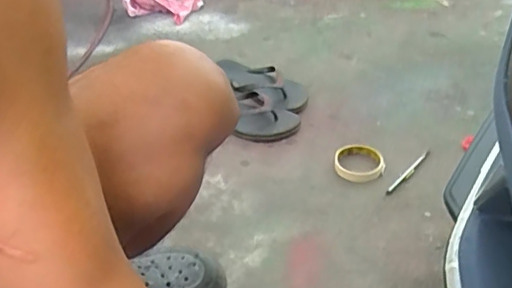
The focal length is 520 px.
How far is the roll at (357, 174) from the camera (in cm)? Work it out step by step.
Edge pixels: (333, 163), (385, 163)
Real span: about 9.3 cm
Span in the image = 385 - 333 = 52 px
Distance = focal length * real span / span in the image = 520 * 9.3 / 52 = 93.0 cm
